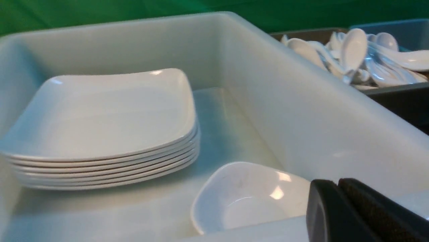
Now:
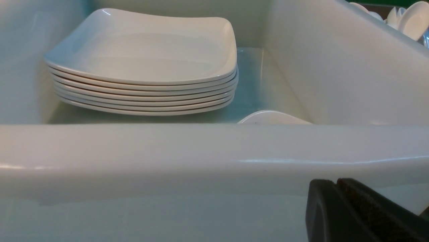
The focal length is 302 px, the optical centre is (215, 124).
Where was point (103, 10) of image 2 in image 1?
[53, 80]
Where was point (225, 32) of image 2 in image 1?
[180, 84]
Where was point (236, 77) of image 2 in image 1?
[198, 131]
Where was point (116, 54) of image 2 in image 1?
[75, 126]
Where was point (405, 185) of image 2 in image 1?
out of view
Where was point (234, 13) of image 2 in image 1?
[188, 60]
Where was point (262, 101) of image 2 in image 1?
[228, 147]
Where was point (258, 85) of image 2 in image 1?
[222, 128]
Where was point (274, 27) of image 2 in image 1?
[228, 67]
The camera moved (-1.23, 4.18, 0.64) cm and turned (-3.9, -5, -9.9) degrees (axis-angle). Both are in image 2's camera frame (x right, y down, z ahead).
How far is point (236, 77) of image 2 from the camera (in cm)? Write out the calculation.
In image 1: (198, 131)
Lens distortion: small
Without the rotation = (198, 131) rotated by (3.9, 5, 9.9) degrees = (225, 110)
Parallax in y = 110 − 77 = 33 px
Pixels from centre = 110 − 124 = -14 px
Depth = (focal length × move down − pixels from centre × move ahead) / parallax = (302 × 4.18 − (-14) × 0.64) / 33 = (1262.36 − (-8.96)) / 33 = 1271.32 / 33 = 38.5 cm
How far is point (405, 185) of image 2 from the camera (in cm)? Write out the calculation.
In image 1: out of view, so can't triangulate
Estimated depth ≈ 15.3 cm
